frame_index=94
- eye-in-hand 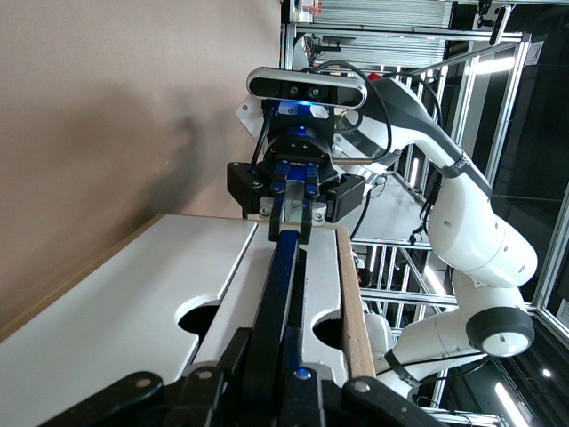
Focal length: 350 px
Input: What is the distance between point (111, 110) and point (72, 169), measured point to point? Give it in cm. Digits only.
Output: 6.8
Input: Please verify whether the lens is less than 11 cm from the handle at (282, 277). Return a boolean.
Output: False
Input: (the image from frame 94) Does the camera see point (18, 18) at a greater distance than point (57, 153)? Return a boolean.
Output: False
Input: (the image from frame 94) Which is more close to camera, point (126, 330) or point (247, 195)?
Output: point (126, 330)
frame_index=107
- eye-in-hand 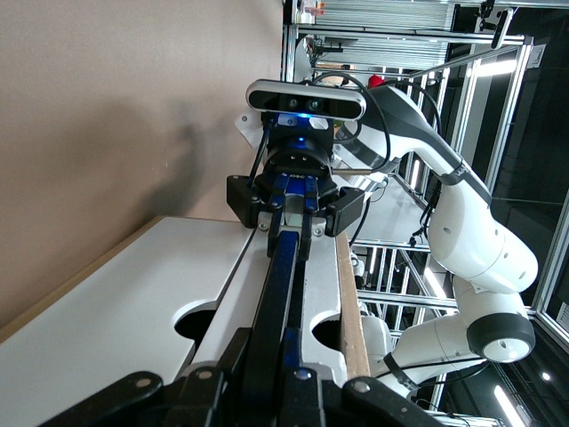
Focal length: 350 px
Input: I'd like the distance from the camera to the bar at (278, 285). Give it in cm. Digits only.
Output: 18.4
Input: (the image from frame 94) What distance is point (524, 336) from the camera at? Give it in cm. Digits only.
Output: 50.4
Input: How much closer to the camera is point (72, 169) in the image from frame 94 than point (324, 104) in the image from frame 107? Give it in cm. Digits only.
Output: 6.4
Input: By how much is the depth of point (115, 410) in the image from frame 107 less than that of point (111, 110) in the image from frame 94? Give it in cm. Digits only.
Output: 19.2
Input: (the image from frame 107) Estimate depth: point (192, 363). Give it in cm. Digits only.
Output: 18.1
